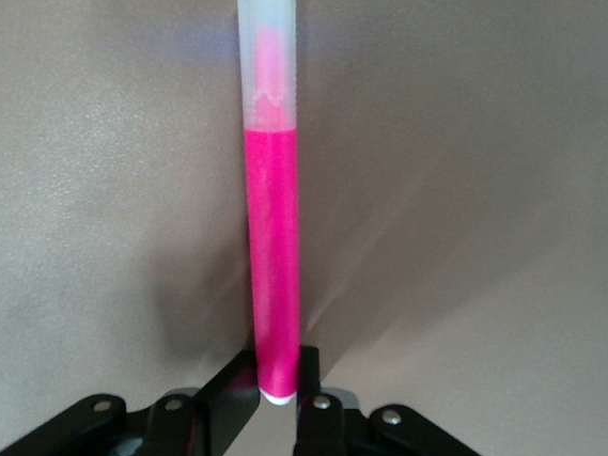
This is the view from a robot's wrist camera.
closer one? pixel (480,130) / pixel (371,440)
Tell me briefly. Closer: pixel (371,440)
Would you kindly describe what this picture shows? A black gripper's jaws are at the bottom of the view, around the end of a bright pink, pen-like stick with a translucent whitish upper section, against a plain pale background.
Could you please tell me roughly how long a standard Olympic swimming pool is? A standard Olympic swimming pool is 50 metres long.
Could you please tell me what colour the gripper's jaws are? The gripper's jaws are black.
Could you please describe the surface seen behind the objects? It is a plain, pale greyish-beige surface with some soft shadows on it.
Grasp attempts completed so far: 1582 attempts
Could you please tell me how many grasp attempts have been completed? 1582 attempts.
